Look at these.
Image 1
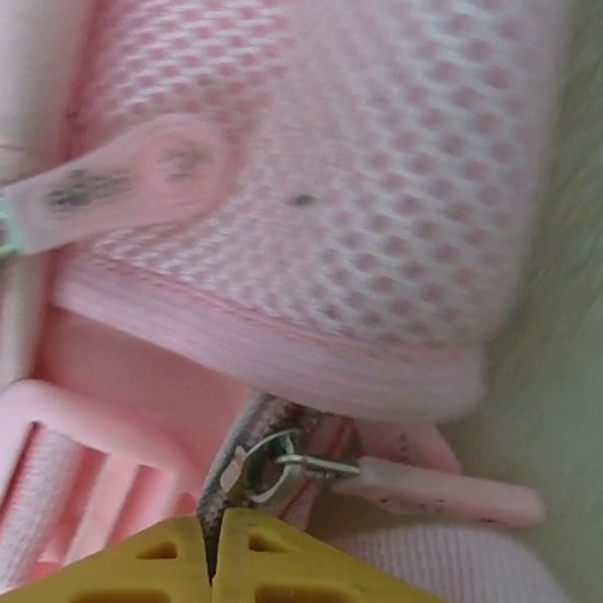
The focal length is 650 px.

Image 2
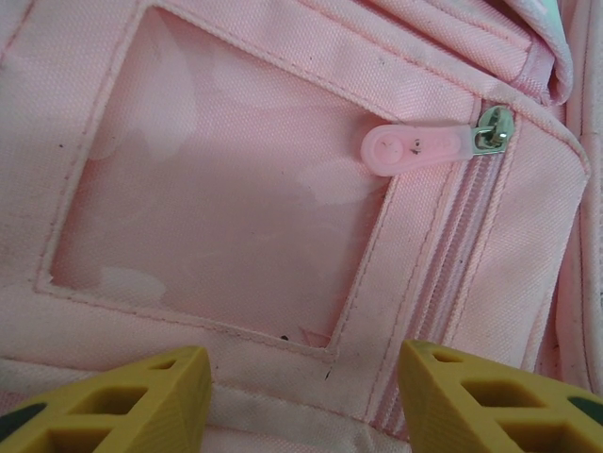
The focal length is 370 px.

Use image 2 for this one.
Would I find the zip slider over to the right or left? right
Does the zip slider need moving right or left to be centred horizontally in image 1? right
